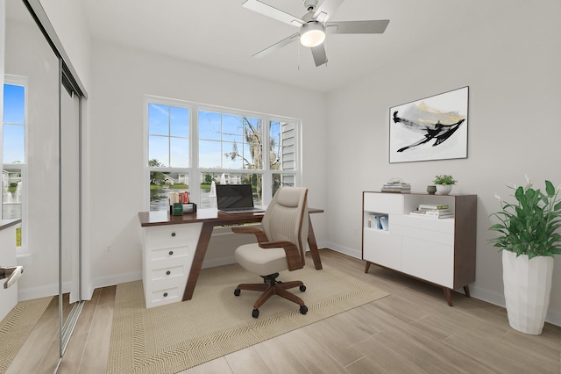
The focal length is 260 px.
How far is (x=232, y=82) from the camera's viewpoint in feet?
12.5

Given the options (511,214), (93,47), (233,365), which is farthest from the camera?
(93,47)

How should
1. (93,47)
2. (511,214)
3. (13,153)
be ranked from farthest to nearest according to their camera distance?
(93,47) → (511,214) → (13,153)

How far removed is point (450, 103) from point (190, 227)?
123 inches

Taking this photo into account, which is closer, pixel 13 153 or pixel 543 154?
pixel 13 153

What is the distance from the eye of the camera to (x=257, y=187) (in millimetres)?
4215

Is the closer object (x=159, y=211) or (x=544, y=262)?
(x=544, y=262)

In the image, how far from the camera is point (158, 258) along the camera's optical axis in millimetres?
2428

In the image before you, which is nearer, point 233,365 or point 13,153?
point 13,153

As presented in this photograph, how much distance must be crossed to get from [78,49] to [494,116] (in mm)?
3914

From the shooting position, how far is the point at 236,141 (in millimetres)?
4012

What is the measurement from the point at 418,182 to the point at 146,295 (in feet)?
10.8

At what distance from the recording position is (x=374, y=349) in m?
1.86

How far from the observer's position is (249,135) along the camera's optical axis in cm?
413

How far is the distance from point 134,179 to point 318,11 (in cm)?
271

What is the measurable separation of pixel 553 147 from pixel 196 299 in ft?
11.6

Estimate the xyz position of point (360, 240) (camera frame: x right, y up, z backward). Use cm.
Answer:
(125, -83, -405)

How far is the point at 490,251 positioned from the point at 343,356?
195cm

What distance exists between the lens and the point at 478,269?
270 cm

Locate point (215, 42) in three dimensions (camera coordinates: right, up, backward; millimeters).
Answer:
(-764, 1687, -3033)

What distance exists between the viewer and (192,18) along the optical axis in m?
2.60

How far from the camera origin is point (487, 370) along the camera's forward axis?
166 cm

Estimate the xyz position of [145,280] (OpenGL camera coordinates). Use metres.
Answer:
(-1.31, -0.91, -2.51)
